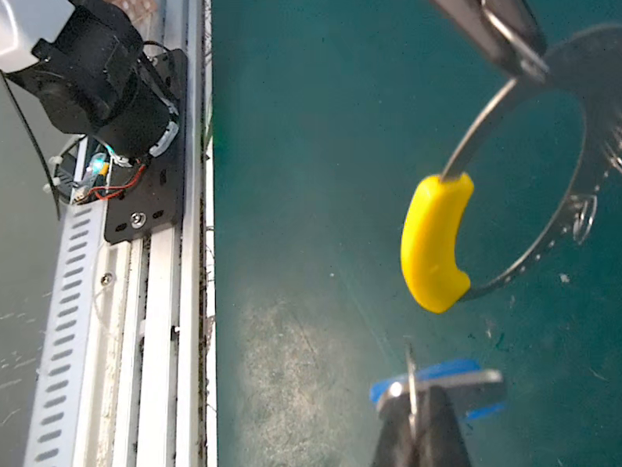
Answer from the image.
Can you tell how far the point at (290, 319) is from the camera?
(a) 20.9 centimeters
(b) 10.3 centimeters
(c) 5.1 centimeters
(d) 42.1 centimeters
d

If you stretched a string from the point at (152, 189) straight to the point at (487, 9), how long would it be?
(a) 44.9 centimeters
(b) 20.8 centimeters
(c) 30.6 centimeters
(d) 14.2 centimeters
a

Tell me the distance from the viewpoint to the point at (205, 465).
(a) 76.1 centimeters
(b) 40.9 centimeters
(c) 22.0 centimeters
b

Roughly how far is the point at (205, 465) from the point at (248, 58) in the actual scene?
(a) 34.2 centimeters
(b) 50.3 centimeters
a

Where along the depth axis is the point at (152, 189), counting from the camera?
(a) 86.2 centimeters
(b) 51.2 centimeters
b

